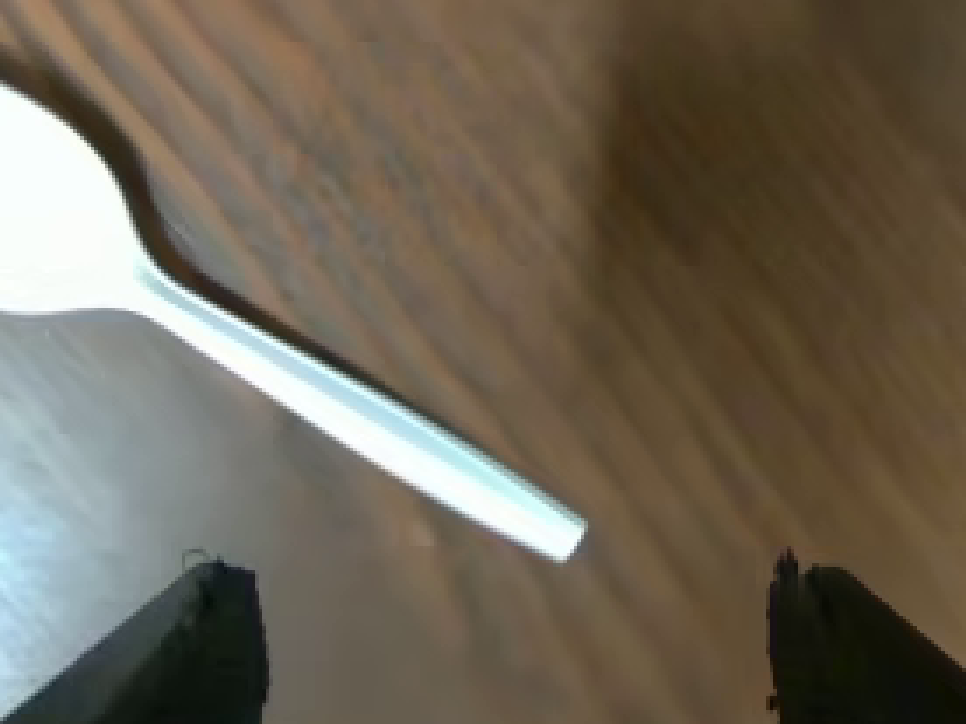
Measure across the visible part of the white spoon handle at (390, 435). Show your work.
True size ≈ 10.1 cm
Endpoints: (147, 297), (576, 541)
Size in pixels = sqrt((576 - 147)^2 + (541 - 297)^2) = 494 px
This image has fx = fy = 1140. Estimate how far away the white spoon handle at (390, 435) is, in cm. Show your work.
Distance = focal length * true size / size in pixels = 1140 * 10.1 / 494 = 23.3 cm
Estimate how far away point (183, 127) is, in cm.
22.7
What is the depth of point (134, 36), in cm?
22.6
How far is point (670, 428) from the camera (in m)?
0.242
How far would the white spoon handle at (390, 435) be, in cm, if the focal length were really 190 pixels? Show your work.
Distance = focal length * true size / size in pixels = 190 * 10.1 / 494 = 3.9 cm
